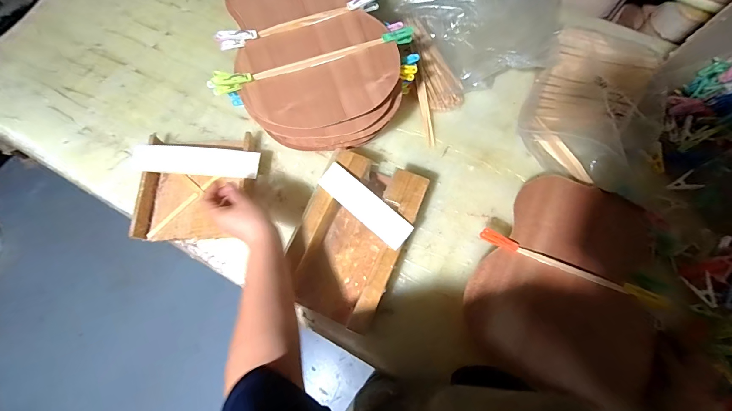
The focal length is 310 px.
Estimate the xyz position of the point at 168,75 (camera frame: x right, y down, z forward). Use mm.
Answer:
(-445, -292, 703)

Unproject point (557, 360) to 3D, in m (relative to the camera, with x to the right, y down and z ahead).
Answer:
(0.263, 0.213, 0.429)

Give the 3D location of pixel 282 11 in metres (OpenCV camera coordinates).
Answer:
(-0.137, -0.320, 0.517)

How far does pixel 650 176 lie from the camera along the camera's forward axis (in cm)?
56.7

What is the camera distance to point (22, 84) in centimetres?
70.8

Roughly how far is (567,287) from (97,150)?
89.4cm

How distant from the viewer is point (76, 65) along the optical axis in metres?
0.720

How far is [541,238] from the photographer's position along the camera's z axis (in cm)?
48.8

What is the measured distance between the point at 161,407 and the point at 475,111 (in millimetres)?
1803

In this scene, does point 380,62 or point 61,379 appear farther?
point 61,379

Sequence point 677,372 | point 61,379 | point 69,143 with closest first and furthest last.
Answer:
point 677,372 < point 69,143 < point 61,379

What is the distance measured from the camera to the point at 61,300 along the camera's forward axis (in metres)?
1.468

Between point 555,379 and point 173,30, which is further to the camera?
point 173,30

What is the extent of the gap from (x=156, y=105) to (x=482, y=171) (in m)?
0.695

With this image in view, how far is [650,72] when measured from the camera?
1.814ft

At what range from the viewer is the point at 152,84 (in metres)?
0.699

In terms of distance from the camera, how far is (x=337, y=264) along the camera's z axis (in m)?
0.535

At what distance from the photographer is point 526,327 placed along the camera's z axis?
0.446 m

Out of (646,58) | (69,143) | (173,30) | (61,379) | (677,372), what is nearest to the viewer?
(677,372)

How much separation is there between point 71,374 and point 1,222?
77.1 cm

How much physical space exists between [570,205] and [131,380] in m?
1.848

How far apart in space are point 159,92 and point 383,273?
24.93 inches

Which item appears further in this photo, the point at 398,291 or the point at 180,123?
the point at 180,123
